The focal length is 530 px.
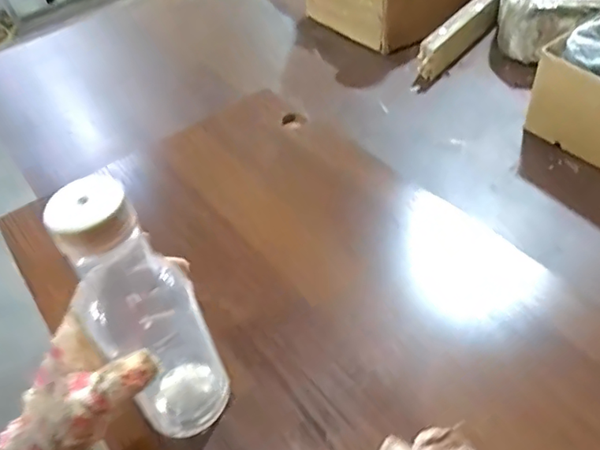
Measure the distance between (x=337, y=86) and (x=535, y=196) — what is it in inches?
15.42

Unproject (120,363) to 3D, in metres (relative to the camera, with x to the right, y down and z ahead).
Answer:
(-0.100, 0.077, 0.292)

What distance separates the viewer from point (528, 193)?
0.679m

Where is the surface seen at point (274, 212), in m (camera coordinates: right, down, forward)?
(-0.032, -0.016, 0.663)

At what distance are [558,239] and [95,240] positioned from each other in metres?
0.548

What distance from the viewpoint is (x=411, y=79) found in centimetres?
88.4

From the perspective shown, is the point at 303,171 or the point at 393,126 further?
the point at 393,126

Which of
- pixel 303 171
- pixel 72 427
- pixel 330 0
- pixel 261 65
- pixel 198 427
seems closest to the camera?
pixel 72 427

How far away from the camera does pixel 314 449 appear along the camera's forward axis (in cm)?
37.0

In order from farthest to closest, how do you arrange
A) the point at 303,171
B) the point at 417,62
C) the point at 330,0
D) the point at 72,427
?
the point at 330,0 → the point at 417,62 → the point at 303,171 → the point at 72,427

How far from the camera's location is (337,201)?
2.174ft

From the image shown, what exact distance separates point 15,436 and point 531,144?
2.256 feet

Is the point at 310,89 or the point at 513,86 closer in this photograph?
the point at 513,86

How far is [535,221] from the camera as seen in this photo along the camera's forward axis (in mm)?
650

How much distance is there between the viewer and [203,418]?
38.4 centimetres

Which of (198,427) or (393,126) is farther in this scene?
(393,126)

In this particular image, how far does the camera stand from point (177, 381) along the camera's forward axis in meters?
0.402

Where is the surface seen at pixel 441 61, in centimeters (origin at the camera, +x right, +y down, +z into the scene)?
(23.2, -26.9, 87.2)

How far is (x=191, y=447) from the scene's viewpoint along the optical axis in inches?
15.41

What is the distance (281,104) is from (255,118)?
3.9cm

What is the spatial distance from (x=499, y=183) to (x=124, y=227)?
566 mm

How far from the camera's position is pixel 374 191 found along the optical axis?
0.660 meters

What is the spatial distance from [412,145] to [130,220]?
1.866 ft
